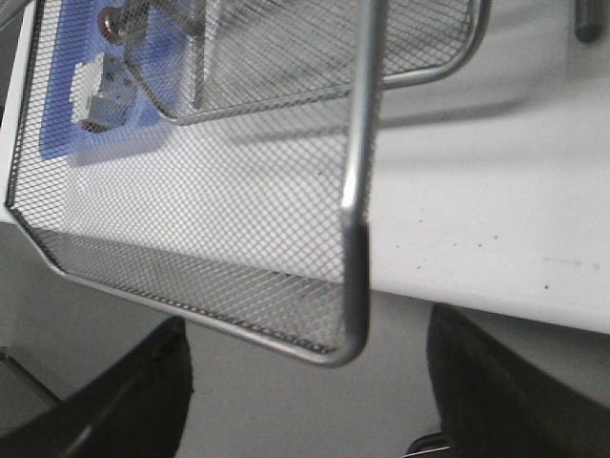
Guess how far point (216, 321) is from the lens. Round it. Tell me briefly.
It's 0.18 metres away.
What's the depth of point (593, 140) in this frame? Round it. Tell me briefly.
I'd say 0.19 metres.
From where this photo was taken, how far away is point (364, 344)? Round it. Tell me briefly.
It's 0.13 metres away.
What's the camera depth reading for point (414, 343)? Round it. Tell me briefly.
Its depth is about 1.09 metres.
